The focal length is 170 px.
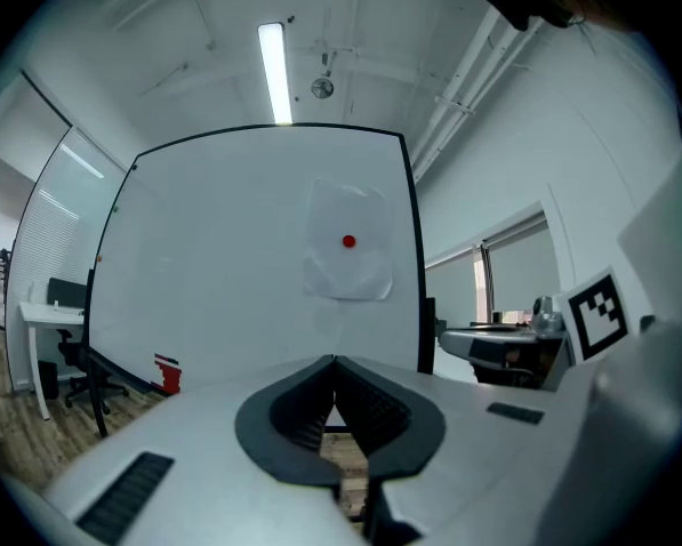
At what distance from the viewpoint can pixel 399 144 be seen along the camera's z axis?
0.505m

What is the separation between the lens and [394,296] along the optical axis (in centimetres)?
39.7

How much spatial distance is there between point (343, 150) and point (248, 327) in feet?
1.857

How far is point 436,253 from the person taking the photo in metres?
2.086

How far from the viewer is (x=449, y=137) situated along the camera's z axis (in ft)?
4.568

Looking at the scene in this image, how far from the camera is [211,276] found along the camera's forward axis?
362mm

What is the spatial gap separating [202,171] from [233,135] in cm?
18.2

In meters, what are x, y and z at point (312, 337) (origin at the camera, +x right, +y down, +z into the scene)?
(-0.062, 0.142, 0.361)

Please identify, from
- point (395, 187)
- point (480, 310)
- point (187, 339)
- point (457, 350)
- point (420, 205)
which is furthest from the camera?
point (420, 205)

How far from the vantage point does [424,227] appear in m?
2.353

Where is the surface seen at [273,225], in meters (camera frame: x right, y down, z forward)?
(-0.167, -0.118, 0.401)

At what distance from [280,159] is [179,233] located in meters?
0.368

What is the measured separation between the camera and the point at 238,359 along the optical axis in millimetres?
334

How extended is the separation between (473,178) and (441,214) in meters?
0.612

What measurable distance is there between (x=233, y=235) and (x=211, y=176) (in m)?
0.245

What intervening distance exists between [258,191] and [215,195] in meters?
0.138

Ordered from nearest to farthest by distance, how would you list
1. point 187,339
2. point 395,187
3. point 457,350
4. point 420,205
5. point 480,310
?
point 457,350, point 187,339, point 395,187, point 480,310, point 420,205

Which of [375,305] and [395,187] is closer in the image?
[375,305]

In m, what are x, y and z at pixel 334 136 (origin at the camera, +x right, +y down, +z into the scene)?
(-0.018, -0.452, 0.481)

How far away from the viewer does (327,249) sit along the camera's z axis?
40.2 centimetres

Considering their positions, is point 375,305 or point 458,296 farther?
point 458,296

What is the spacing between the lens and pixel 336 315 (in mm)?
375

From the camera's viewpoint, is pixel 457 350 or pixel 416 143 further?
pixel 416 143
